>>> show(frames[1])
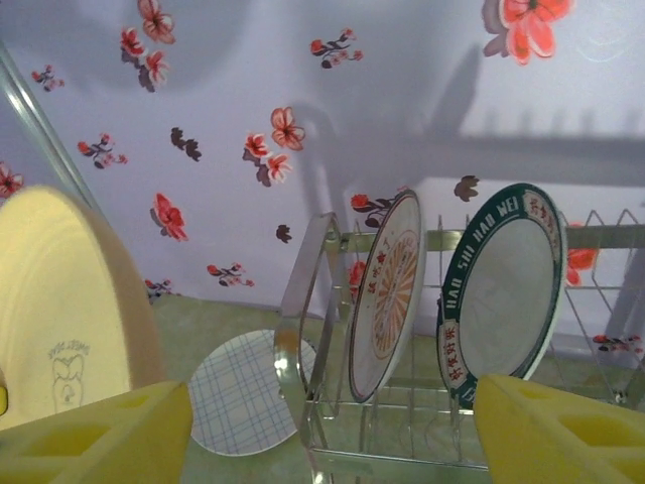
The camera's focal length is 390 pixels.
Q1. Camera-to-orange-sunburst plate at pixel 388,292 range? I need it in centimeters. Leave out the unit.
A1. 35.6

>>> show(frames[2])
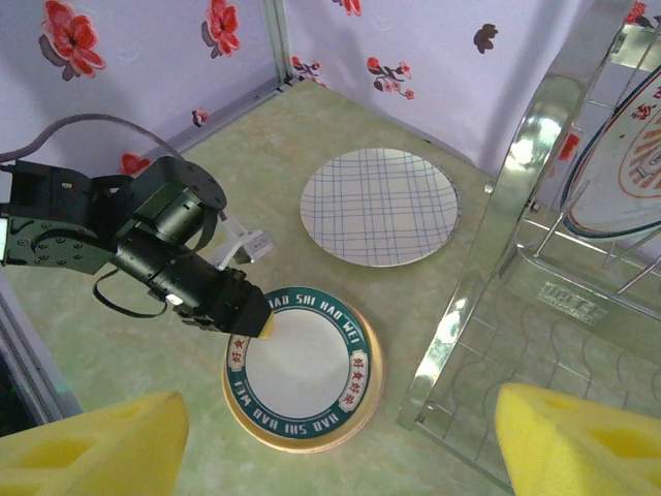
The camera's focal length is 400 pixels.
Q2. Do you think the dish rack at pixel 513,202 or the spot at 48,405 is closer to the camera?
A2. dish rack at pixel 513,202

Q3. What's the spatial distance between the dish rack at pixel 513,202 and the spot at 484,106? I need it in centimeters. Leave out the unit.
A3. 47.9

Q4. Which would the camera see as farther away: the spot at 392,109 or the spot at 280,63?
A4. spot at 280,63

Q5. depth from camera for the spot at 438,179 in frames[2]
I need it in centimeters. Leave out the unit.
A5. 68.4

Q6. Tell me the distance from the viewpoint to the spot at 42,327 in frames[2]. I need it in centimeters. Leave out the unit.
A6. 59.3

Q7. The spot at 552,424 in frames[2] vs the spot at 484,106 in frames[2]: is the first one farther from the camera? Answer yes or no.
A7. no

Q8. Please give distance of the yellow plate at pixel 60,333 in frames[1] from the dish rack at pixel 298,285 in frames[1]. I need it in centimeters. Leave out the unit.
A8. 16.5

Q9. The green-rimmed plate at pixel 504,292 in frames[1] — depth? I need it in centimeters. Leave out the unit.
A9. 31.7

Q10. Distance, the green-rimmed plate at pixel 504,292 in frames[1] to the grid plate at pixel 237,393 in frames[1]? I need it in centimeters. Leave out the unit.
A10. 54.6

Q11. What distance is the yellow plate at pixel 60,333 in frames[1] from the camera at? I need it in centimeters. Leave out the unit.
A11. 20.6

